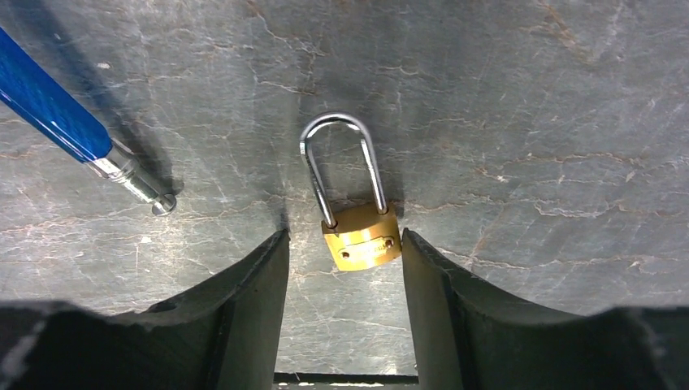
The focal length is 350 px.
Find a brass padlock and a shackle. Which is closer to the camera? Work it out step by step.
Brass padlock: at (362, 229), depth ≈ 13.7 cm
Shackle: at (328, 118), depth ≈ 11.7 cm
Comparison: 11.7 < 13.7
Closer: shackle
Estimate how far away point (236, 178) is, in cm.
12.9
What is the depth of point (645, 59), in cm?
11.6
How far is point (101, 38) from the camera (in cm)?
9.4
